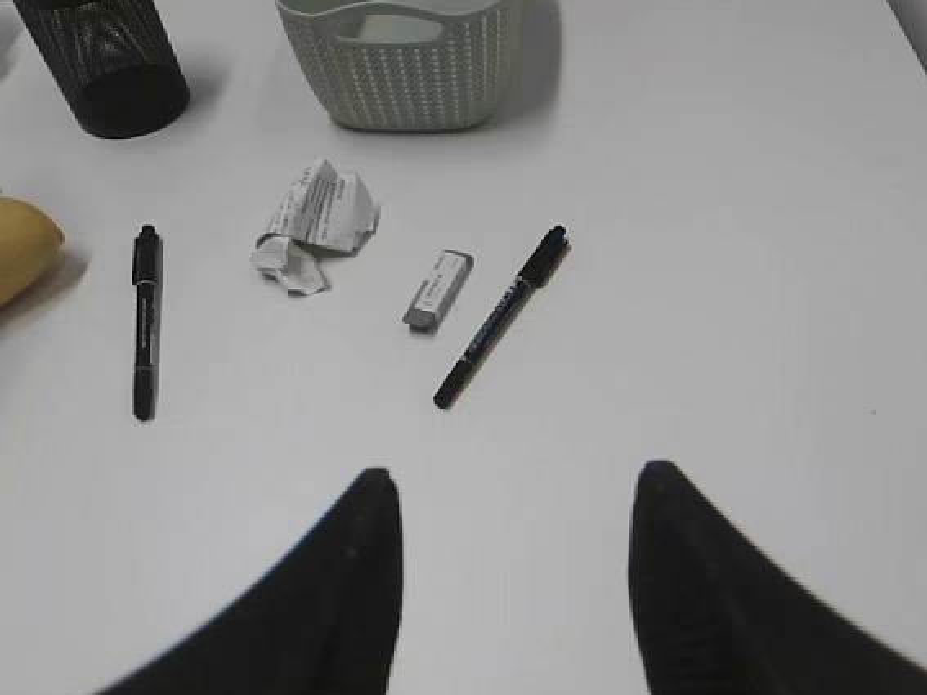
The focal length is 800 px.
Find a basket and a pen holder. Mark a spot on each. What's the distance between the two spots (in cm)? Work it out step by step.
Basket: at (422, 62), depth ≈ 48.3 cm
Pen holder: at (107, 53), depth ≈ 50.3 cm
Gap in the image plane ≈ 19.9 cm
Depth gap = 50.3 − 48.3 = 2.0 cm
Total distance = √(gap in the image plane² + depth gap²) = √(19.9² + 2.0²) = 20.0 cm
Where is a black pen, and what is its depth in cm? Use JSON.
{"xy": [535, 273], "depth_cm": 44.6}
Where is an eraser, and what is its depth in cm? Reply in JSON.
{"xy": [452, 267], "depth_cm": 44.8}
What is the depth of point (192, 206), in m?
0.501
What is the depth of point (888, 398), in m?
0.398
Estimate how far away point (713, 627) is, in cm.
8.0
